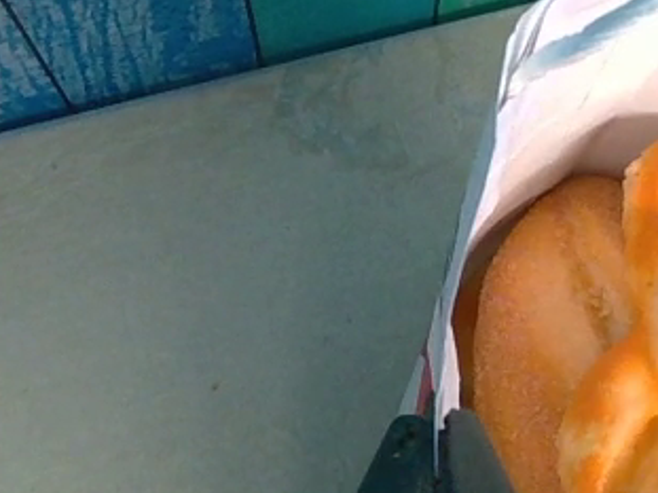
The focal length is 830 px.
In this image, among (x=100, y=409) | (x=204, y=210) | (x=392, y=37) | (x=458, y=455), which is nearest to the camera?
(x=458, y=455)

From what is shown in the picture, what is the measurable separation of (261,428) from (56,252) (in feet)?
0.390

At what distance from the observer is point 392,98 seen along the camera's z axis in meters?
0.394

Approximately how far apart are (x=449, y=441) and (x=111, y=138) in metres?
0.336

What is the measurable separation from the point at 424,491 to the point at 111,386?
0.299 metres

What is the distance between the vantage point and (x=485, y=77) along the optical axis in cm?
39.5

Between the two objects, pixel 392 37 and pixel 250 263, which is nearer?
pixel 250 263

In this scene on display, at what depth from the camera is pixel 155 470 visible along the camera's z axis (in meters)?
0.345

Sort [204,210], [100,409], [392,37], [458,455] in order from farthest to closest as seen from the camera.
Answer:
[392,37]
[204,210]
[100,409]
[458,455]

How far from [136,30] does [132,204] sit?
0.079m

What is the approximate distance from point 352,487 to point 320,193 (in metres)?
0.127

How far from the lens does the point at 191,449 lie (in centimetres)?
34.6

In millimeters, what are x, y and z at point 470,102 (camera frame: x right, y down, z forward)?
(69, -70, 391)

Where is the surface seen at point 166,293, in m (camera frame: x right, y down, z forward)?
(-0.069, 0.019, 0.368)

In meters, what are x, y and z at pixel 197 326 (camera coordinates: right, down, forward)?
(-0.054, 0.033, 0.363)

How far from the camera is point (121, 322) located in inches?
14.35

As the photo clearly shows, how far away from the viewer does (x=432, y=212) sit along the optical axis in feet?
1.227

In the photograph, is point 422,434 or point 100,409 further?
point 100,409

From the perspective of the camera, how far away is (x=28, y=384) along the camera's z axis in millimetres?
358

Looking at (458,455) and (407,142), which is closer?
(458,455)

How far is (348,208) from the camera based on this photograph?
1.236ft

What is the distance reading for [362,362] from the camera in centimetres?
35.4

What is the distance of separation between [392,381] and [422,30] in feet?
0.580
